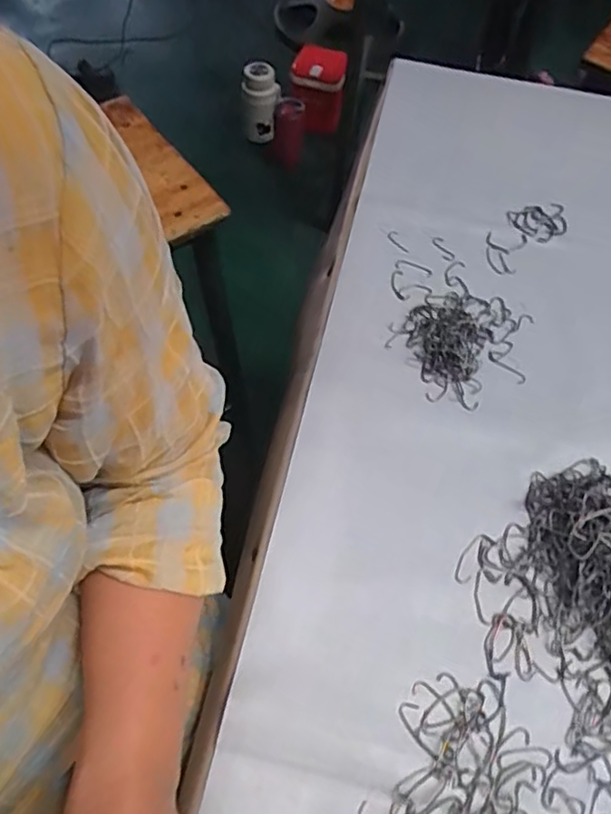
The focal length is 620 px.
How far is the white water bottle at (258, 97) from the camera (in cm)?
175.5
